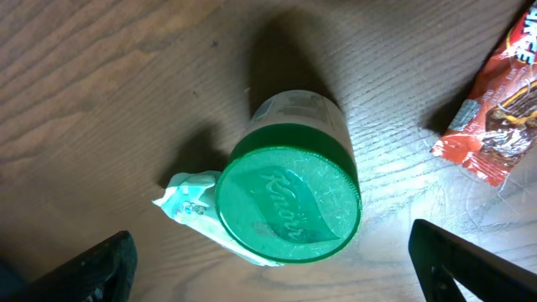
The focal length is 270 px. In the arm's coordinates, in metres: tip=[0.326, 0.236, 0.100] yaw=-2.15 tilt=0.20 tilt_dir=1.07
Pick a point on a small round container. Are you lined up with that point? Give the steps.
Small round container: pixel (289, 201)
Going straight down, the gripper lands at: (277, 208)
Offset right in the image ≈ 0.004 m
Offset up in the image ≈ 0.004 m
Image right, in the arm's axes = (cos(yaw), sin(yaw)) = (cos(-2.15), sin(-2.15)) = (-0.547, -0.837)
Image up, in the arm's axes = (-sin(yaw), cos(yaw)) = (0.837, -0.547)
Move = offset right × image right + offset up × image up = 0.004 × (-0.547, -0.837) + 0.004 × (0.837, -0.547) = (0.001, -0.006) m
Goal = tip + move = (0.326, 0.236) + (0.001, -0.006) = (0.327, 0.230) m
Distance to move = √(0.001² + (-0.006)²) = 0.006 m
Lined up (within 0.02 m)? 0.006 < 0.02, so yes
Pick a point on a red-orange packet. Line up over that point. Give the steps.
Red-orange packet: pixel (489, 138)
Going straight down, the gripper lands at: (277, 208)
Offset right in the image ≈ 0.109 m
Offset up in the image ≈ 0.013 m
Image right, in the arm's axes = (cos(yaw), sin(yaw)) = (cos(-2.15), sin(-2.15)) = (-0.547, -0.837)
Image up, in the arm's axes = (-sin(yaw), cos(yaw)) = (0.837, -0.547)
Move = offset right × image right + offset up × image up = 0.109 × (-0.547, -0.837) + 0.013 × (0.837, -0.547) = (-0.049, -0.098) m
Goal = tip + move = (0.326, 0.236) + (-0.049, -0.098) = (0.277, 0.138) m
Distance to move = √((-0.049)² + (-0.098)²) = 0.110 m
Lined up to begin with (within 0.02 m)? 0.110 ≥ 0.02, so no
